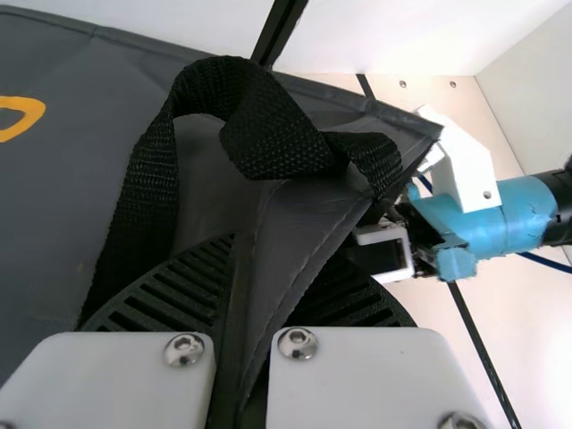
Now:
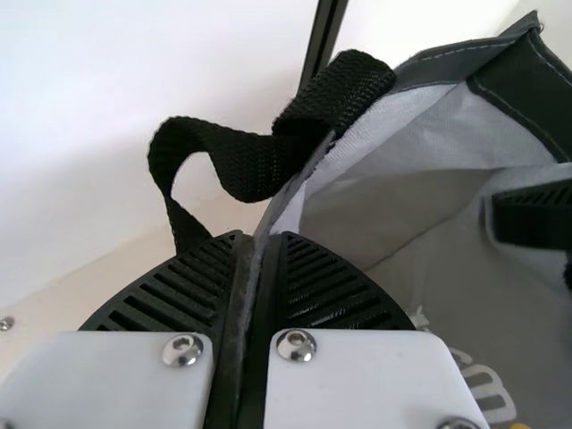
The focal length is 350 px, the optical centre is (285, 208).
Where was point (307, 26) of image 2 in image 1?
out of view
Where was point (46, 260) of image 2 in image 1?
out of view
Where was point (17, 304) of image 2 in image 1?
out of view
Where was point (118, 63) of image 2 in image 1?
out of view
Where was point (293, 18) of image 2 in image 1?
out of view
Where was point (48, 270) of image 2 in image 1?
out of view
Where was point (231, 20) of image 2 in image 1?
out of view
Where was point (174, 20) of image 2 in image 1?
out of view
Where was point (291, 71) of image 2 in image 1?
out of view
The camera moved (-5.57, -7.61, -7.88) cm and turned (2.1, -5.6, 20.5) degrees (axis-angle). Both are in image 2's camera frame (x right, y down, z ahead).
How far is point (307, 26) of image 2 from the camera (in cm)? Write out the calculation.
Match in image 1: out of view, so can't triangulate
Estimated depth ≈ 34.3 cm
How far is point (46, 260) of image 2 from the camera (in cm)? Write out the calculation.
Match in image 1: out of view, so can't triangulate
Estimated depth ≈ 37.9 cm
